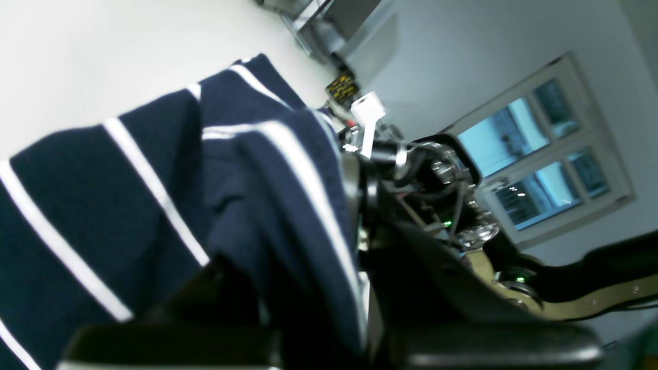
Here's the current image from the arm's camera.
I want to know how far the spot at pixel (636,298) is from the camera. roughly 31.1 centimetres
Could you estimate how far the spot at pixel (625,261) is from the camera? roughly 32.2 centimetres
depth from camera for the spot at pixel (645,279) roughly 30.7 centimetres
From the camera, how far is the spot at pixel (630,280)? roughly 31.5 centimetres
